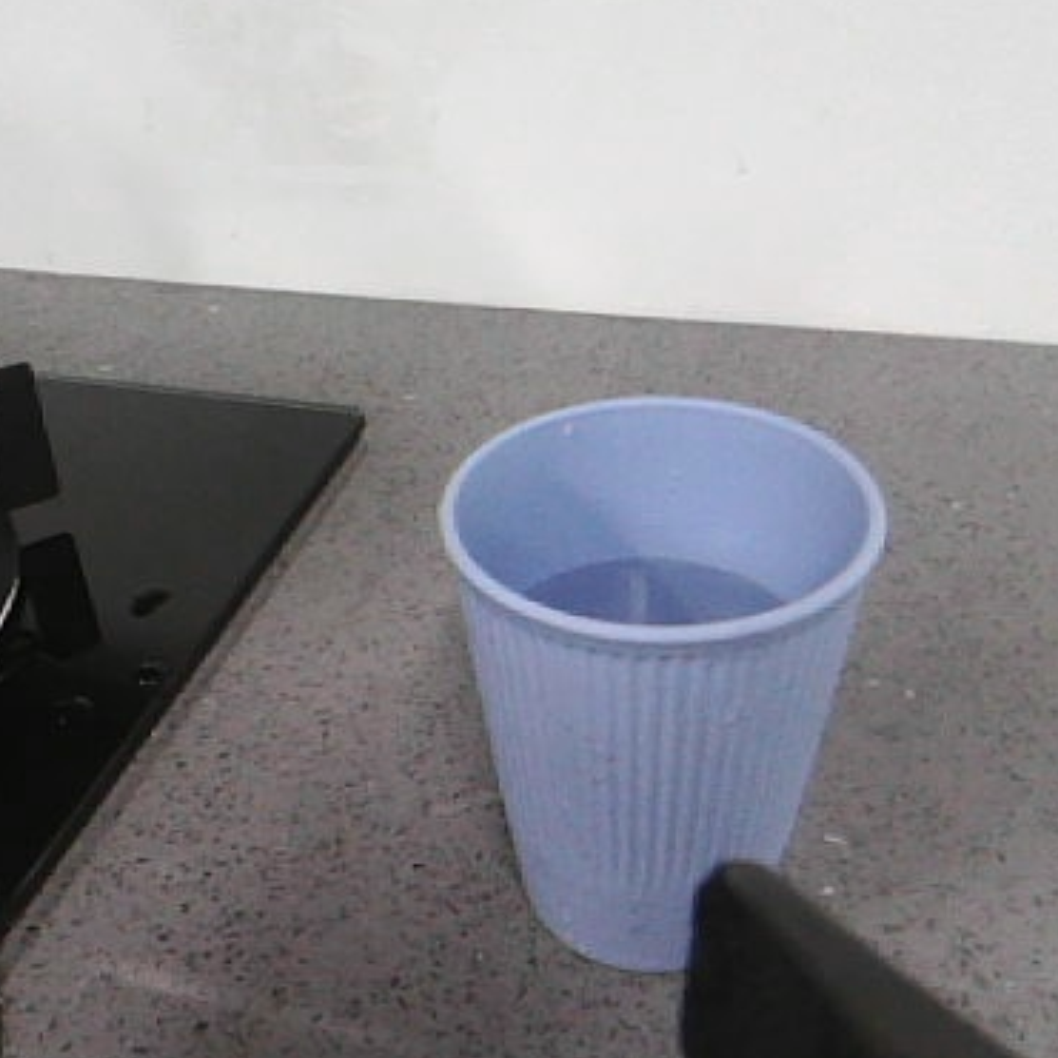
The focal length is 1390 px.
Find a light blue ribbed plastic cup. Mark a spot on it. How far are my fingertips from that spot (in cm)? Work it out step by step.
Where the fingertips would meet: at (363, 971), depth ≈ 11.7 cm
Light blue ribbed plastic cup: at (665, 557), depth ≈ 31.2 cm
Forward = object depth - fingertip depth = 31.2 - 11.7 = 19.5 cm
Right of the fingertips ≈ 6.9 cm
Down from the fingertips ≈ -4.0 cm
Straight-line distance = sqrt(forward^2 + right^2 + down^2) = sqrt(19.5^2 + 6.9^2 + (-4.0)^2) = 21.1 cm
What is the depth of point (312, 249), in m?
0.603
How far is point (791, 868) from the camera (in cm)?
32.9
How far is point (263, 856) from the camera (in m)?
0.349
